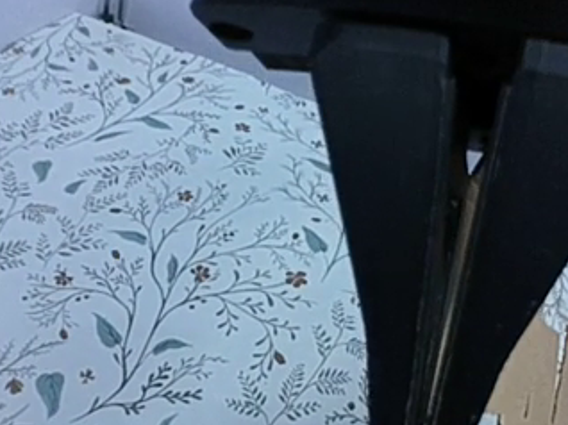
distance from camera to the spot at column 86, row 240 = 47 centimetres
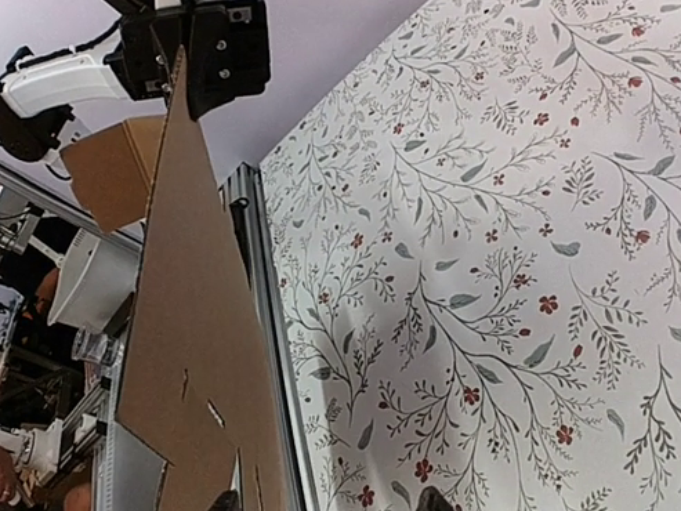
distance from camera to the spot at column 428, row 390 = 39 centimetres
